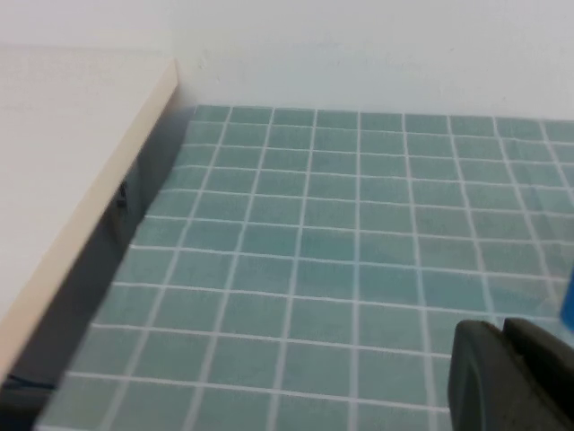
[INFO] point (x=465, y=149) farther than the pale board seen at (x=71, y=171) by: 13.1 cm
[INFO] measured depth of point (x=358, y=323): 38.9 cm
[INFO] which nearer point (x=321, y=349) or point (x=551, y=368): Point (x=551, y=368)
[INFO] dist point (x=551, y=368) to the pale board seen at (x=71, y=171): 40.8 cm
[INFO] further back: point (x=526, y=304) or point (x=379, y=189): Point (x=379, y=189)
